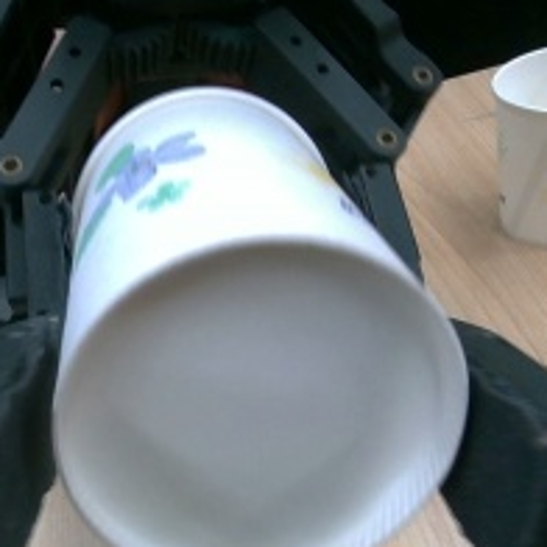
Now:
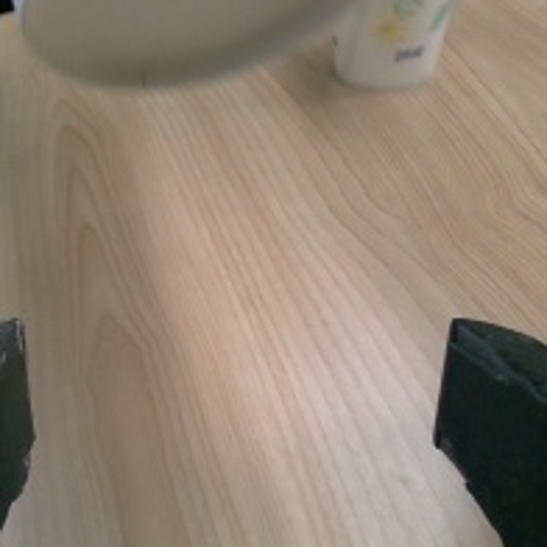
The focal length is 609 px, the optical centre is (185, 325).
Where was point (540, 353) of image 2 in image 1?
on the gripper
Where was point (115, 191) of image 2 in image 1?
hidden
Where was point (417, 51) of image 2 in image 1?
out of view
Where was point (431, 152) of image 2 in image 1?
out of view
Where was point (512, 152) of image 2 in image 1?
out of view
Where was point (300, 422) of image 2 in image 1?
out of view
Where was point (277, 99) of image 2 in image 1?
[440, 250]
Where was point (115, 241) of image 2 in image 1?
hidden
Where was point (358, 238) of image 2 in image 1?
hidden
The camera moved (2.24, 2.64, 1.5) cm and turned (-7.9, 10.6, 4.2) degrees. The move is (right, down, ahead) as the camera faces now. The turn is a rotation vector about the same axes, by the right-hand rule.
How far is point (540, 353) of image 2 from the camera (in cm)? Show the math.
Match in image 1: it moves with the camera, so can't triangulate
Estimated depth ~ 8.5 cm
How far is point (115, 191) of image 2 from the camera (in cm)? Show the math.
Match in image 1: hidden, so can't triangulate
Estimated depth ~ 30.2 cm
